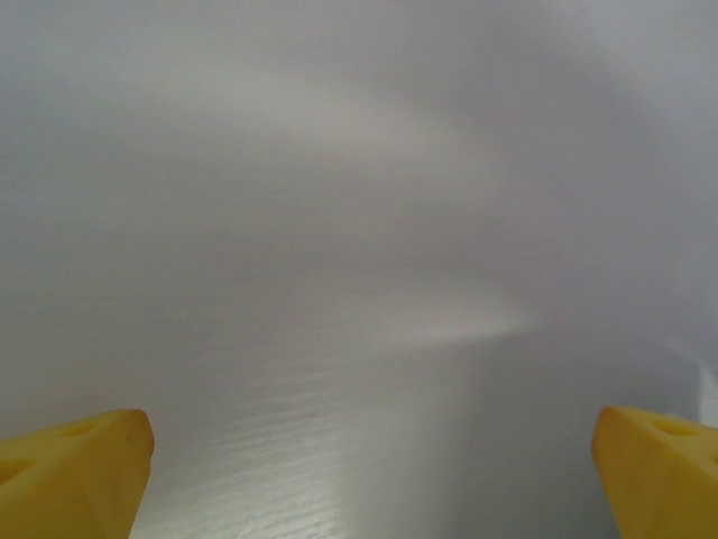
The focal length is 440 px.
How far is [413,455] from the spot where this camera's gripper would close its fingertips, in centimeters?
6.7

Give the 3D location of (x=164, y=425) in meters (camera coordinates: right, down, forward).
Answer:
(-0.048, 0.039, 0.109)

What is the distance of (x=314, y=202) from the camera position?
140 mm

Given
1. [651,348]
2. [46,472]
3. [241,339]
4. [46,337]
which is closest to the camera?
[46,472]

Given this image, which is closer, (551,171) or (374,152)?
(374,152)

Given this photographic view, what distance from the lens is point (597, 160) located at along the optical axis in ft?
0.815

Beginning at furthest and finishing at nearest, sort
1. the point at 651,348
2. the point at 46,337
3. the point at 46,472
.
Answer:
the point at 651,348 → the point at 46,337 → the point at 46,472

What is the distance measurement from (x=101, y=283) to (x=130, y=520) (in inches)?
2.07

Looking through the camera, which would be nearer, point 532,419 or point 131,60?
point 131,60

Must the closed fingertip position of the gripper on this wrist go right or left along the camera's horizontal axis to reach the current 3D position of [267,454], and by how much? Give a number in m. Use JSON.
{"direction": "left", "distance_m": 0.026}

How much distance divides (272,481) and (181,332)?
4.9 centimetres

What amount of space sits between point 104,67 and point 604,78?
0.273 metres

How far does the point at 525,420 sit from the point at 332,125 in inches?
5.63

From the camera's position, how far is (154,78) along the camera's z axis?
117 millimetres

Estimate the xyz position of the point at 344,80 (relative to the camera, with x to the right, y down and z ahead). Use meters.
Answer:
(-0.004, -0.066, 0.153)

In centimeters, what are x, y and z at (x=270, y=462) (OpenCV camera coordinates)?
(-2.4, 5.4, 12.3)

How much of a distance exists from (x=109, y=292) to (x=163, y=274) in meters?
0.013

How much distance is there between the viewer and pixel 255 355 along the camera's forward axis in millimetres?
124

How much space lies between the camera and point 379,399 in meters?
0.146

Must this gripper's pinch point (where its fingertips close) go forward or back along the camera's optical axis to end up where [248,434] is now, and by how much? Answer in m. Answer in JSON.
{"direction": "forward", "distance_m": 0.027}

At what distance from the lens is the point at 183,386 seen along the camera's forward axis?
0.112 meters

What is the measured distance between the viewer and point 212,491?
113 millimetres

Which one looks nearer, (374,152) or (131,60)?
(131,60)

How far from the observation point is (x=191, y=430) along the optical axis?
0.112 metres

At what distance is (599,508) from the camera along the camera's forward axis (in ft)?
0.682

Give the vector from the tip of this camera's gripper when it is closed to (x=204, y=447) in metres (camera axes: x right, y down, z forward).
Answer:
(-0.041, 0.012, 0.021)

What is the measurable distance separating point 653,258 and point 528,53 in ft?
0.501
